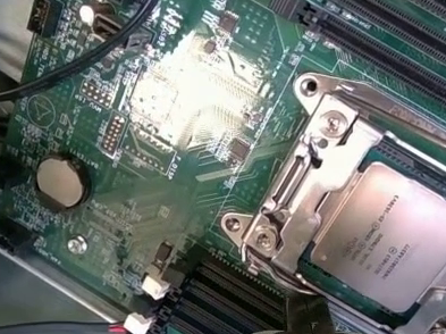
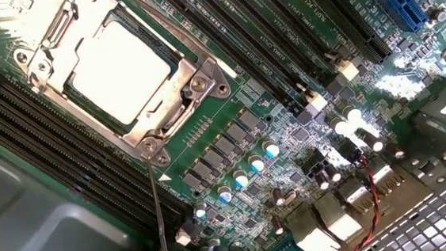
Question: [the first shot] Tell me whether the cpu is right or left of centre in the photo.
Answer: right

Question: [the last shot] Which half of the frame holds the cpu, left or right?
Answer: left

